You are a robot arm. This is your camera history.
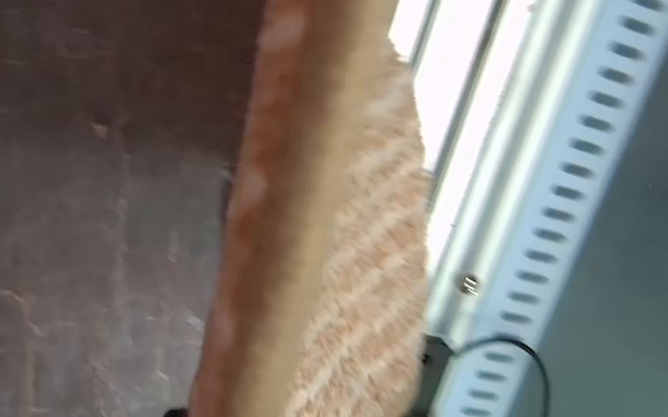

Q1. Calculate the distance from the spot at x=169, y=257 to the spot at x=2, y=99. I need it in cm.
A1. 9.9 centimeters

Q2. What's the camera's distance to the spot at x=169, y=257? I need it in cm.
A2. 23.4 centimeters

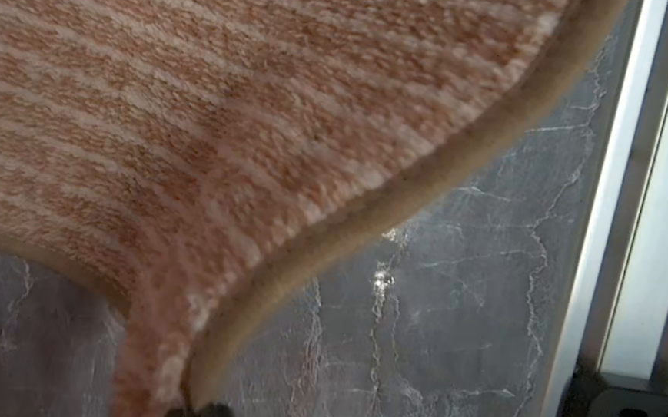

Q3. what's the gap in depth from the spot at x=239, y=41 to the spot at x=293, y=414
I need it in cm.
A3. 5.0 centimeters

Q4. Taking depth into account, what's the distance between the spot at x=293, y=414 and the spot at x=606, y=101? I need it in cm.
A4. 16.0 centimeters

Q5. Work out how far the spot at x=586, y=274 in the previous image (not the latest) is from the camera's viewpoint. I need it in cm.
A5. 31.0 centimeters

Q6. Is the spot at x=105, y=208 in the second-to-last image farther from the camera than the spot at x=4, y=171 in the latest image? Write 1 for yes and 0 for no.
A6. 1

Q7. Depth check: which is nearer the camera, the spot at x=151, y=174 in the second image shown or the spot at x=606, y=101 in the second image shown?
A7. The spot at x=151, y=174 in the second image shown

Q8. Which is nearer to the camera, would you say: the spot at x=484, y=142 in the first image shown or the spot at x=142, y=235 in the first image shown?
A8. The spot at x=142, y=235 in the first image shown

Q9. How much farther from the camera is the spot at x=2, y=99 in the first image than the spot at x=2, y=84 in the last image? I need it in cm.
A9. 2.8 centimeters

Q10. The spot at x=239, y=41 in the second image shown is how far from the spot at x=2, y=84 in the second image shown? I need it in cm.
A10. 8.5 centimeters

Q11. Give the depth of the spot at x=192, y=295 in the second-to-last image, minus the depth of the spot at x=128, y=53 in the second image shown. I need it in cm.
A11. 8.1 centimeters

